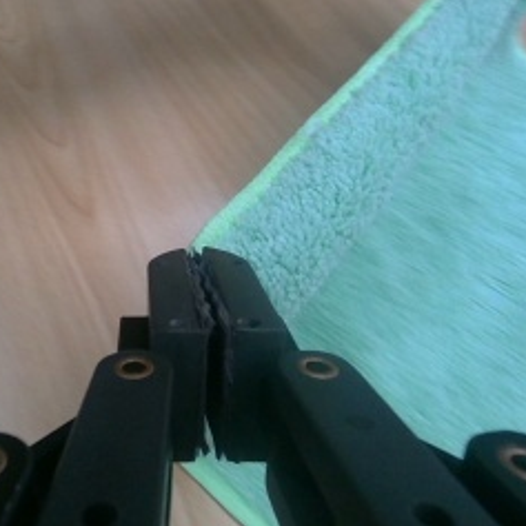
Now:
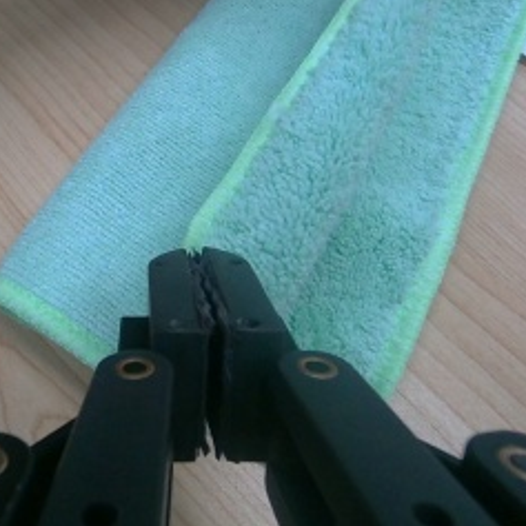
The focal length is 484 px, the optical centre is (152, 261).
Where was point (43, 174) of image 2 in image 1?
hidden
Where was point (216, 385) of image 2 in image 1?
on the gripper
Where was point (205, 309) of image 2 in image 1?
on the gripper
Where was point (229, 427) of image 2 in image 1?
on the gripper
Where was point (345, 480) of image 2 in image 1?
on the gripper
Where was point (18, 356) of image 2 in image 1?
out of view
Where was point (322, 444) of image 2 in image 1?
on the gripper
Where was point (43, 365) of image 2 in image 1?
out of view
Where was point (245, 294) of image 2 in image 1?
on the gripper
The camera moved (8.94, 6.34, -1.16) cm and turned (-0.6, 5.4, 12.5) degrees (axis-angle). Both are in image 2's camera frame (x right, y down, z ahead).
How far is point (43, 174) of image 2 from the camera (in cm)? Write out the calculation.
Same point in image 1: hidden, so can't triangulate
Depth by eye: about 18.0 cm
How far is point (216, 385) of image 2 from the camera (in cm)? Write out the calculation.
Same point in image 1: it moves with the camera, so can't triangulate
Depth by eye: about 8.1 cm
